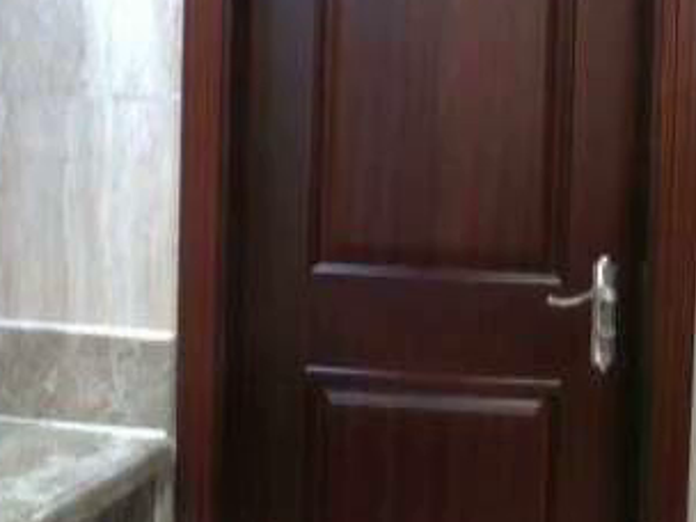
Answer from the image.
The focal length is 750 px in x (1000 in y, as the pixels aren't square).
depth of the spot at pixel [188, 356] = 123 centimetres
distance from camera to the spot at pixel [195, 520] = 122 centimetres
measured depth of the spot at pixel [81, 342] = 126 centimetres
